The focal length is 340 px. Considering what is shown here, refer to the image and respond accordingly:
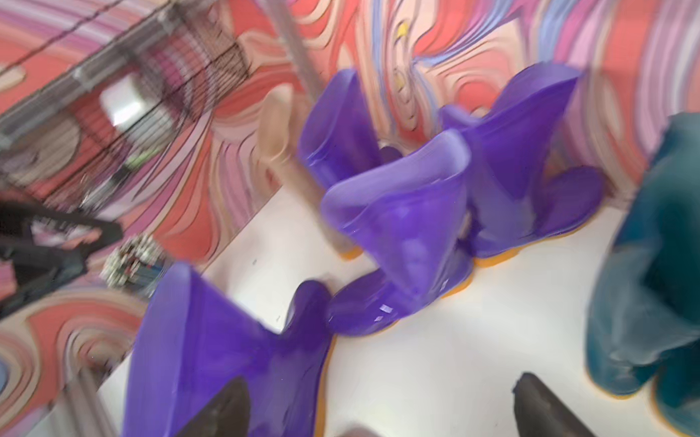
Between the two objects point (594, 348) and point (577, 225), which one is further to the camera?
point (577, 225)

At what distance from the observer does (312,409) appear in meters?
0.473

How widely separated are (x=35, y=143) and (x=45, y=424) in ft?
1.556

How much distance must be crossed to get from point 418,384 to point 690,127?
401mm

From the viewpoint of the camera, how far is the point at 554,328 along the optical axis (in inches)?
17.21

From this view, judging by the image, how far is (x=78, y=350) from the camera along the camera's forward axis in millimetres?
722

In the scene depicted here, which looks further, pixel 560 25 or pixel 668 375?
pixel 560 25

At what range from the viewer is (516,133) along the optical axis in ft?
1.096

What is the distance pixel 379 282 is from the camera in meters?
0.515

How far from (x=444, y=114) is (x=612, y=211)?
354 mm

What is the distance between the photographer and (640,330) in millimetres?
221

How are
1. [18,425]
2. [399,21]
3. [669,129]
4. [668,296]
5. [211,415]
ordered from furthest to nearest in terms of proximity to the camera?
[18,425] → [399,21] → [669,129] → [668,296] → [211,415]

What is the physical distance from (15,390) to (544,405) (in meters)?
0.899

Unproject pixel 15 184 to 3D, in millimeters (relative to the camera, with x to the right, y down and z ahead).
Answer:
(-496, -50, 561)

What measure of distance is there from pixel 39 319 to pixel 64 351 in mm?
82

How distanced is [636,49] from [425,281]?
1.225 ft

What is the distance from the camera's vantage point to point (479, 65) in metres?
0.533

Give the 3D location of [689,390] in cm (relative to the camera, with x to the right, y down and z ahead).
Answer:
(30.5, 14.4, 28.0)

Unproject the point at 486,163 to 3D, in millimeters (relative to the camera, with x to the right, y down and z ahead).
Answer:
(149, -56, 349)

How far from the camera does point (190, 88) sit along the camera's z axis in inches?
26.61

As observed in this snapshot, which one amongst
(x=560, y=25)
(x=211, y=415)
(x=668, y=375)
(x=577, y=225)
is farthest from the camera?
(x=577, y=225)

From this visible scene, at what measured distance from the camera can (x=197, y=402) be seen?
301mm

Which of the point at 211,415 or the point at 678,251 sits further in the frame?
the point at 678,251
